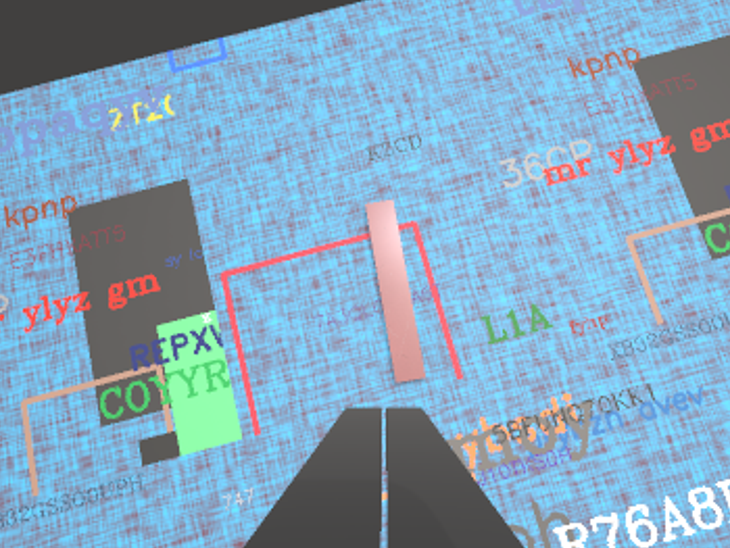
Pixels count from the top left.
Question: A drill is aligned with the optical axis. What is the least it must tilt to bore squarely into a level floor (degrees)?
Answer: Approx. 12 degrees.

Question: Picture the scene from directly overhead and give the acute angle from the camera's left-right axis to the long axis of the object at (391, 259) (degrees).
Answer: Approx. 81 degrees.

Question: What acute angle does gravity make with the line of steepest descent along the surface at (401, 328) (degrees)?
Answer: Approx. 90 degrees.

